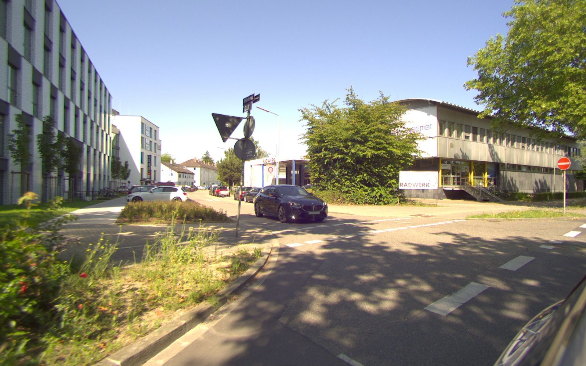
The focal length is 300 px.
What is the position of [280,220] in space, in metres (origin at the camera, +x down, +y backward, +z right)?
(1.55, -11.75, -0.32)

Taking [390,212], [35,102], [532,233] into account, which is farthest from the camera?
[35,102]

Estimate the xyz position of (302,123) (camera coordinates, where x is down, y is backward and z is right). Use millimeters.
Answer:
(-4133, -23466, 1002)

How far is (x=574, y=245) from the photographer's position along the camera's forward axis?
728cm

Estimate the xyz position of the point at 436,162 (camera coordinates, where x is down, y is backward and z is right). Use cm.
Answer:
(-161, -2984, 1450)

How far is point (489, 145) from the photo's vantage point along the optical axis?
108 feet

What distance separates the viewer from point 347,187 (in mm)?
22261

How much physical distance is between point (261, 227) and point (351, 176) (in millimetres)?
13475

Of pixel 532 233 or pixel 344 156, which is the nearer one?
pixel 532 233

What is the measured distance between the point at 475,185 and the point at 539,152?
51.4 feet

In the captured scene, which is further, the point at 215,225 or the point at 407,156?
the point at 407,156

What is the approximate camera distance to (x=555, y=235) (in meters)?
8.92

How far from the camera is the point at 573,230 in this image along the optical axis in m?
9.98

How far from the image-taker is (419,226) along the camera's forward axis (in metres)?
10.4

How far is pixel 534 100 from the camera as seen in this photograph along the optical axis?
18.9 m

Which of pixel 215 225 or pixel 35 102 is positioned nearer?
pixel 215 225

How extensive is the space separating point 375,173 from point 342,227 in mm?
13398

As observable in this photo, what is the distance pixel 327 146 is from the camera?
22.0m

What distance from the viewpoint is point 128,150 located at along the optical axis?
74.8 metres

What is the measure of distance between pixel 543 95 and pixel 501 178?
19999 mm

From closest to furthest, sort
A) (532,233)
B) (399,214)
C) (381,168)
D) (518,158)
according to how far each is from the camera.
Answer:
(532,233) < (399,214) < (381,168) < (518,158)

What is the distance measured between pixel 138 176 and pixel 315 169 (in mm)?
64409

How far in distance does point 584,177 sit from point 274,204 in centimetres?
7158
